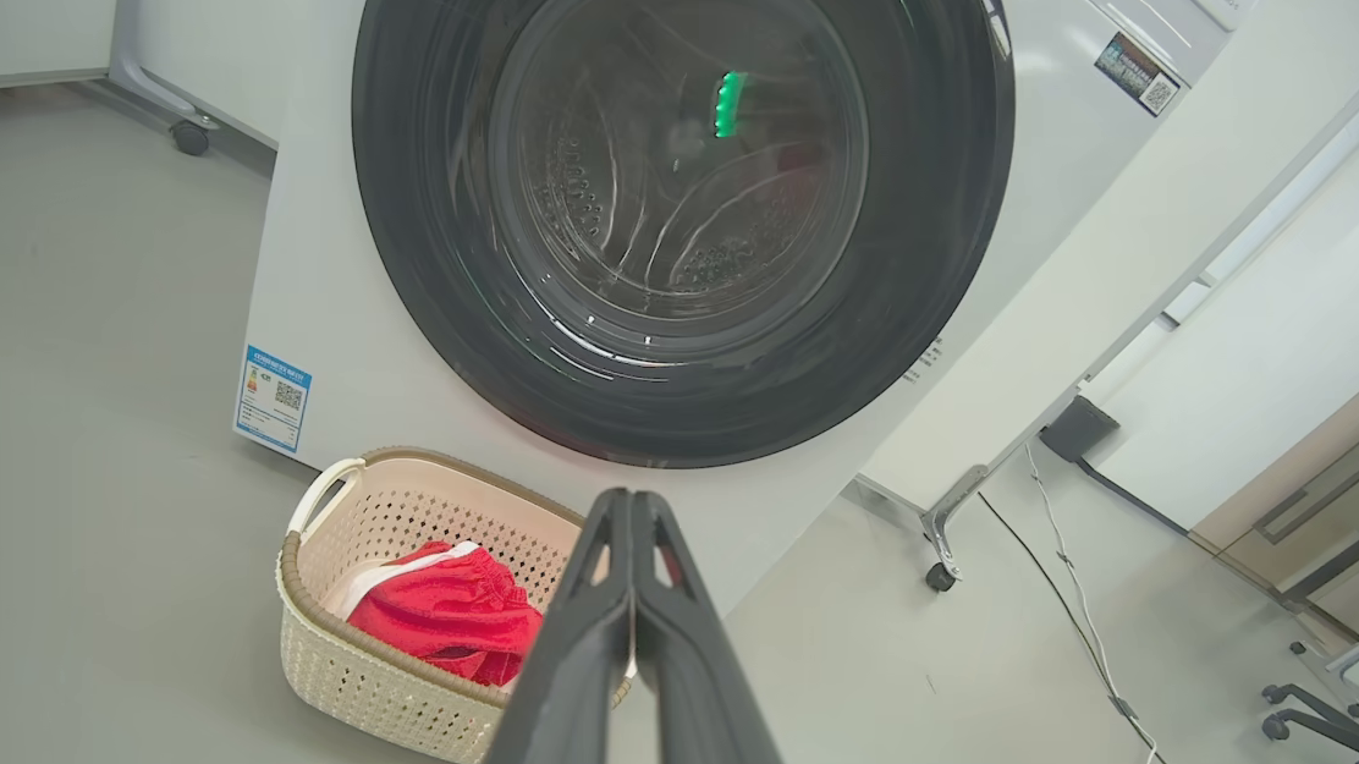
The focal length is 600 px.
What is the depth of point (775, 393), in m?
0.49
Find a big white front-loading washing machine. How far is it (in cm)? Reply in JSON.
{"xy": [670, 208], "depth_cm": 47.5}
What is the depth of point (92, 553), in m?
0.42
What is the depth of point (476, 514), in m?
0.57
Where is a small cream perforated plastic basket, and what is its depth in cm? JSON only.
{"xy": [414, 498], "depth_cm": 55.5}
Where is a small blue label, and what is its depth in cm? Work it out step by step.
Position in the image: (274, 385)
Opposite edges: (240, 392), (304, 407)
Apparent size = sqrt((304 - 240)^2 + (407 - 392)^2) = 66 px
Real size: about 6.5 cm
Distance = focal length * real size / apparent size = 600 * 6.5 / 66 = 59.1 cm
